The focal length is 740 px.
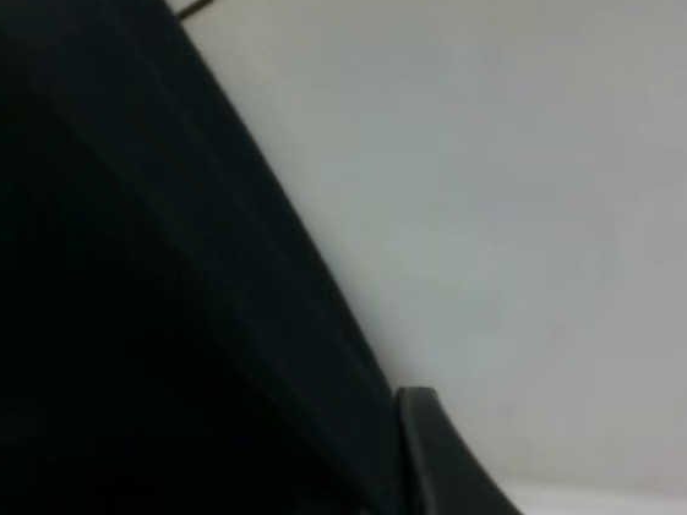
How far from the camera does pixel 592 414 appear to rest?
1.607 ft

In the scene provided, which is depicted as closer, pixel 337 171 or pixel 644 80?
pixel 644 80

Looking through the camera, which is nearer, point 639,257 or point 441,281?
point 639,257

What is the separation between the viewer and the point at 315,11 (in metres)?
0.419

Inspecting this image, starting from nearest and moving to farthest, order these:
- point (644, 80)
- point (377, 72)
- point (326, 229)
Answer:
point (644, 80) < point (377, 72) < point (326, 229)

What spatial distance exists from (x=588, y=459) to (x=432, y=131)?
26.1 cm

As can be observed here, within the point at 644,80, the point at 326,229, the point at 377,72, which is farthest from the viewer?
the point at 326,229

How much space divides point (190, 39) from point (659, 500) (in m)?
0.432

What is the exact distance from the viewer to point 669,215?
1.239 ft

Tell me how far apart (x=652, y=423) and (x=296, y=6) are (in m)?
0.333

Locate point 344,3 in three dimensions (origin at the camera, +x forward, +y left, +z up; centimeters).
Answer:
(40.6, -0.1, 13.8)

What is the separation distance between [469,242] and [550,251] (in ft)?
0.168

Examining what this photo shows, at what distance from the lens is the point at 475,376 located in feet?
1.732

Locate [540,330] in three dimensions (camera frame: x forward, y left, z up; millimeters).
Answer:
(471, -125, -47)

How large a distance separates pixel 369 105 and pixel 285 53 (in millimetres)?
59

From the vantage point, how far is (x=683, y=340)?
418 mm

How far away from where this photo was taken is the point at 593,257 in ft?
1.372

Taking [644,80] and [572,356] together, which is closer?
[644,80]

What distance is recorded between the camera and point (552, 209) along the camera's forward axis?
0.413m

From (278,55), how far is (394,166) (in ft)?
0.316

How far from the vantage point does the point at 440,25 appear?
15.09 inches

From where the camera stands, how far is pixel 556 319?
459mm

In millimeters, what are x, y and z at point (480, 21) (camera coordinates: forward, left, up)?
(371, -68, 117)
